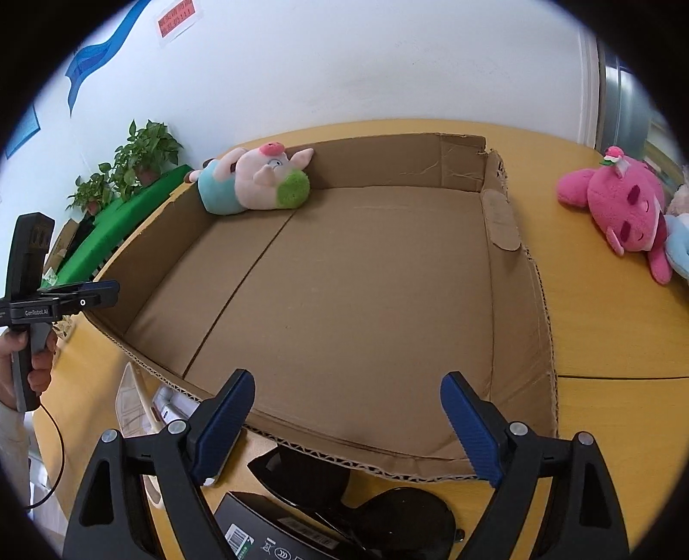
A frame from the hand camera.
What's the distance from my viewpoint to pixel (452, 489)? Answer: Roughly 12.5 cm
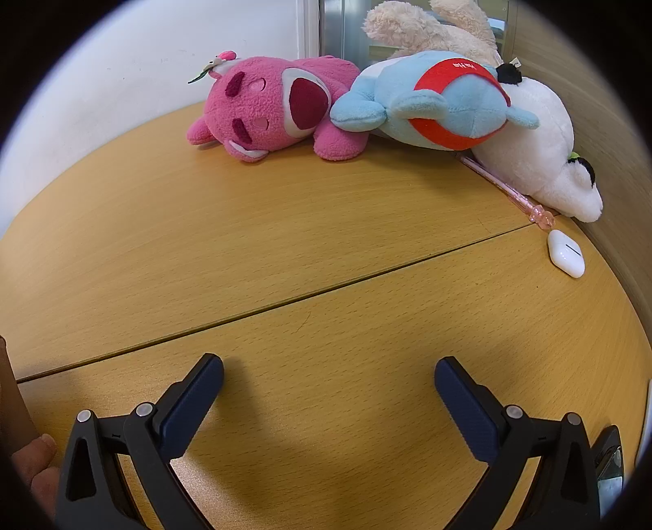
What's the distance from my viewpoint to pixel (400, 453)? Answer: Roughly 8.8 cm
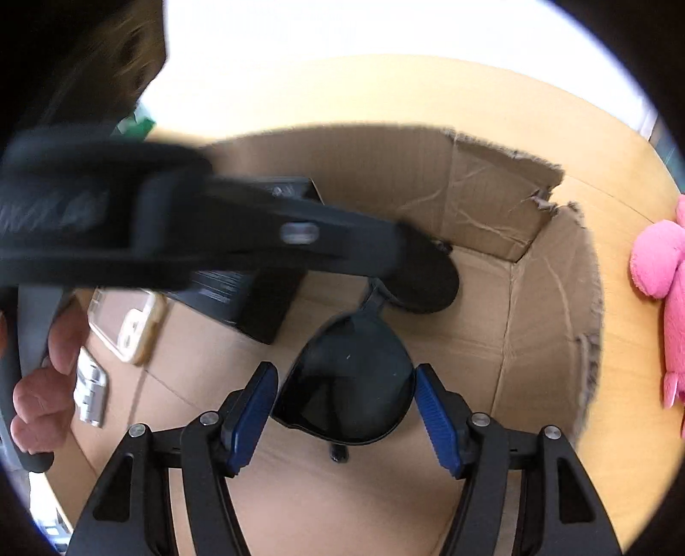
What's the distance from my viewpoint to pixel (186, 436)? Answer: Roughly 6.1 cm
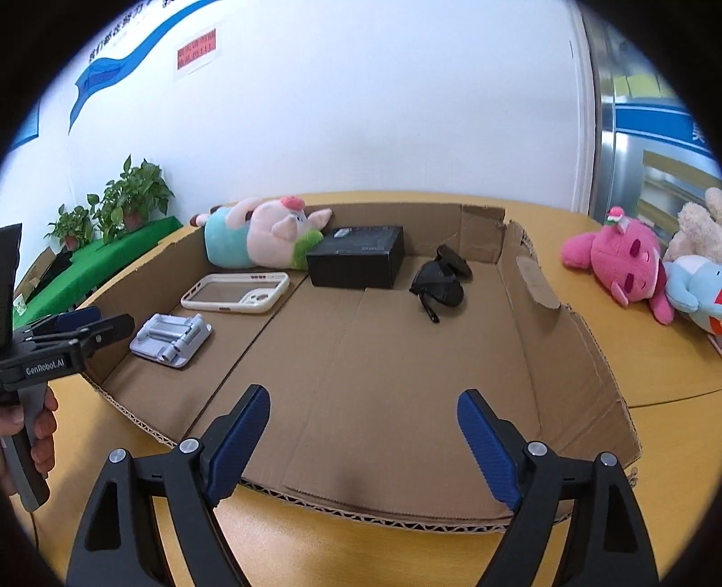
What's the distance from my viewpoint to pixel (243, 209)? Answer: Roughly 33.0 cm
